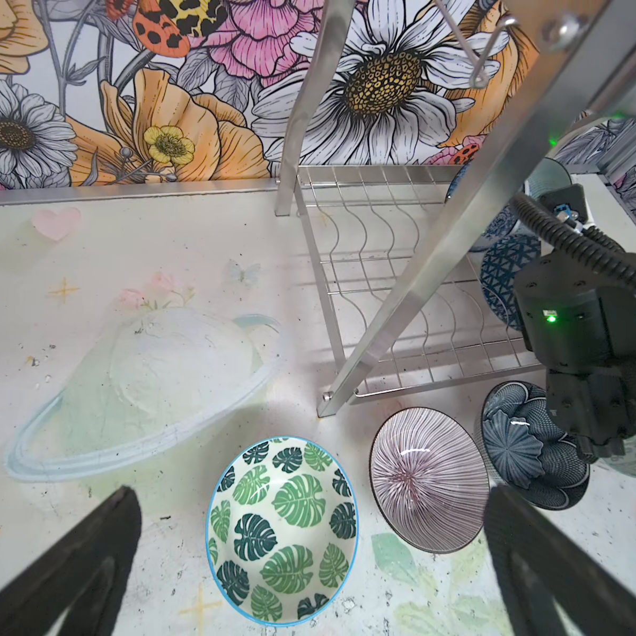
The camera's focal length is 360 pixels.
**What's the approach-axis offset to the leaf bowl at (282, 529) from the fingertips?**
Approximately 5.6 inches.

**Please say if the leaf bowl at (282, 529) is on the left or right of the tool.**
Left.

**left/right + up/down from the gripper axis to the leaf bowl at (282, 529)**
Left 1.1 inches, down 8.8 inches.

